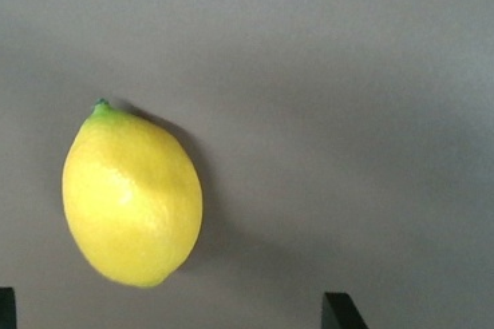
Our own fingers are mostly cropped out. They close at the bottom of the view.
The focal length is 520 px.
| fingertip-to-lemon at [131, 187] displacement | 2.1 cm to the left / 2.7 cm up / 6.6 cm forward |
